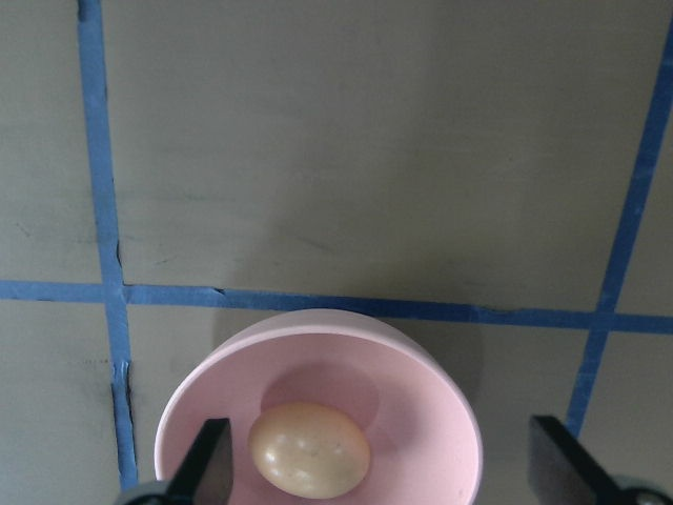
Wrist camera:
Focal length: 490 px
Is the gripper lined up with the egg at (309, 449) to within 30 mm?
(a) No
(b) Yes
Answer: a
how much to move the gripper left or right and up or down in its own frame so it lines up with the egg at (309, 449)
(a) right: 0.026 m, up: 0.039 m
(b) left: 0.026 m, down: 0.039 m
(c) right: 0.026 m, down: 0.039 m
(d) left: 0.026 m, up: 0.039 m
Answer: b
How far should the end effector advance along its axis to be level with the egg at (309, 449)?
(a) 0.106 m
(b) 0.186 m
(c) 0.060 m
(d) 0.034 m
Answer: c
